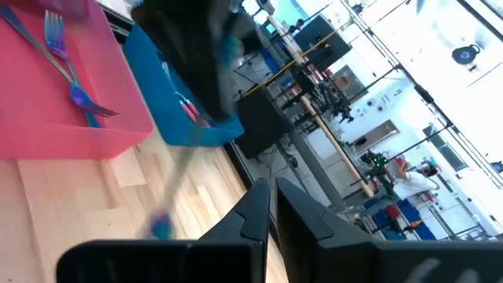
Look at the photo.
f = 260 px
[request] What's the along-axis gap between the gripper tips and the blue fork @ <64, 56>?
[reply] 27.7 cm
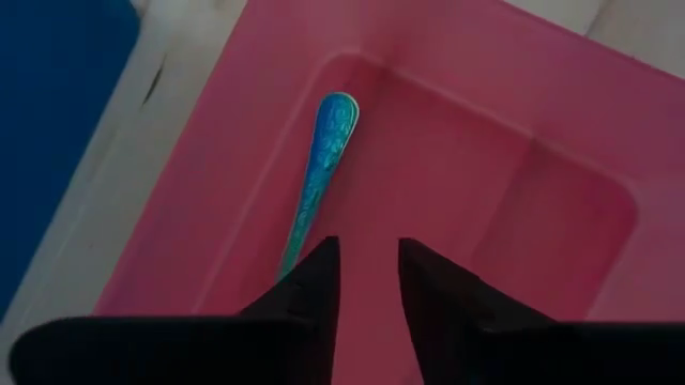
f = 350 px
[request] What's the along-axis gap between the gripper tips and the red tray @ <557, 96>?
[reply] 7.6 cm
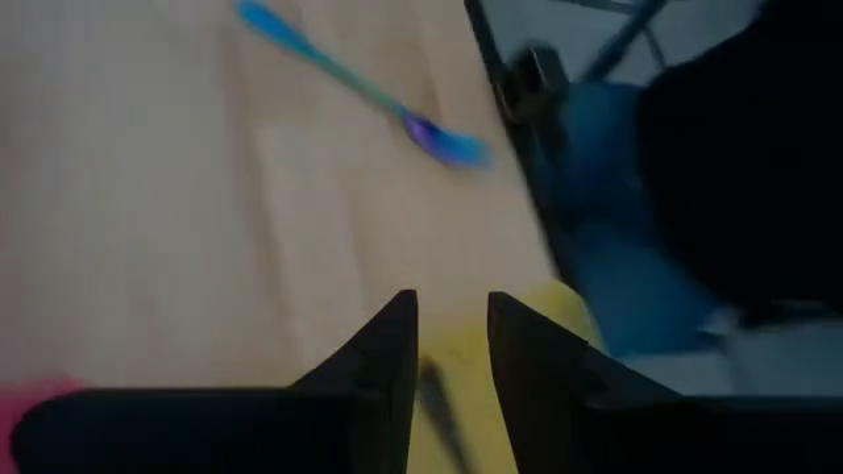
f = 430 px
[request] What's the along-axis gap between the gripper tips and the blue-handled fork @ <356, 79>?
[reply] 23.2 cm
